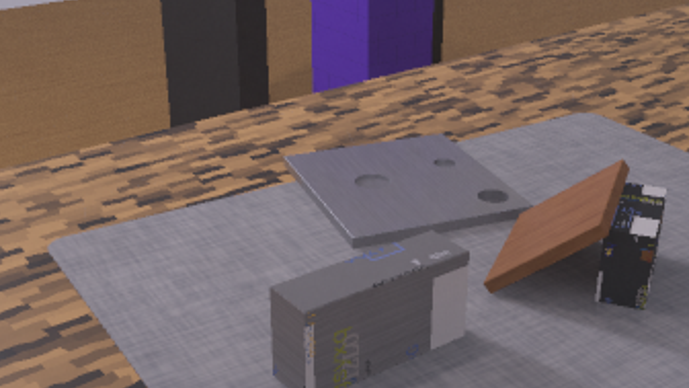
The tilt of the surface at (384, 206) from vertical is 90°.
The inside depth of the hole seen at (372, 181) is 4 millimeters.
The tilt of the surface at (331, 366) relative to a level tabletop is 90°.
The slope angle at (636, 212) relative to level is 0°.
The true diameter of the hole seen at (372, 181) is 31 millimeters.
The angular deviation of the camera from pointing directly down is 65°.
